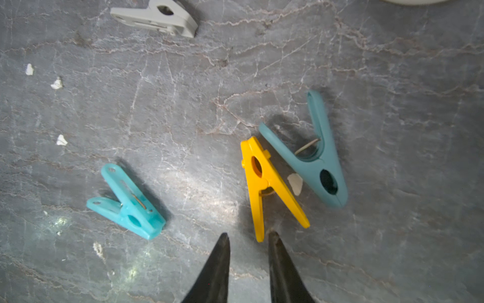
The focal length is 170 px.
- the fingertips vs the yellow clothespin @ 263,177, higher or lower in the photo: lower
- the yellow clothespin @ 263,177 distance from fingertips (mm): 37
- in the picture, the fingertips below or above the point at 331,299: above
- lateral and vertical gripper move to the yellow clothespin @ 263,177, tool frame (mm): 9 to the right and 33 up
